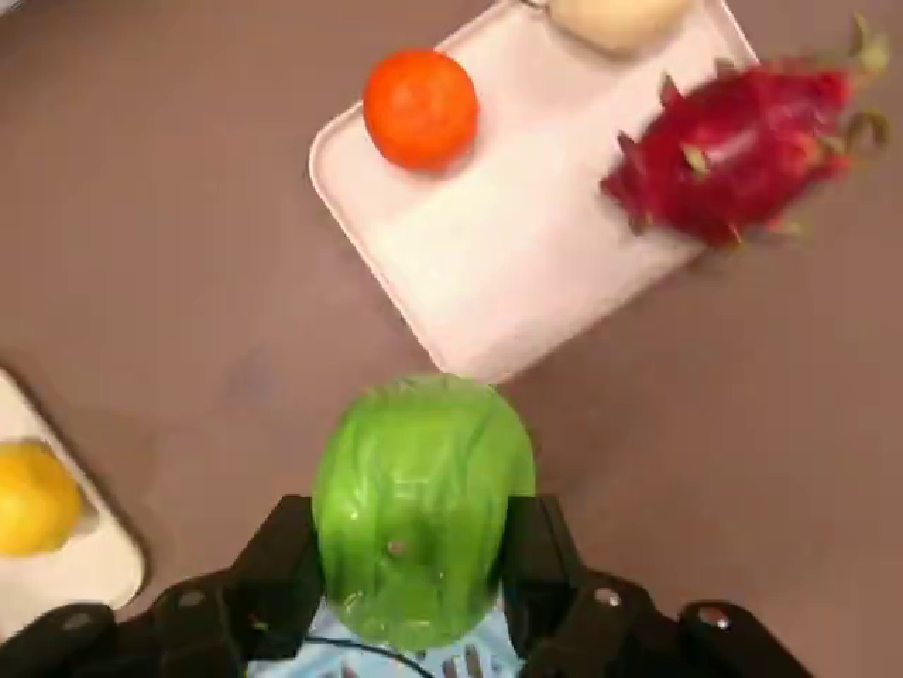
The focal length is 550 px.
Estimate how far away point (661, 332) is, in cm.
40.6
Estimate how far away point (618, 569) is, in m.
0.425
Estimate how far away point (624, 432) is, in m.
0.414
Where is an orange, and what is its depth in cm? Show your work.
Location: (421, 106)
Endpoints: (363, 112), (477, 112)
Size in the image = 477 - 363 = 114 px
Actual size ≈ 7.0 cm
Depth = focal length * actual size / size in the image = 550 * 7.0 / 114 = 33.8 cm
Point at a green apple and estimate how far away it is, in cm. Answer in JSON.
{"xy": [421, 507], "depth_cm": 11.8}
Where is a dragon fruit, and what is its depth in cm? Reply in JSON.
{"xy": [735, 130], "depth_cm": 30.5}
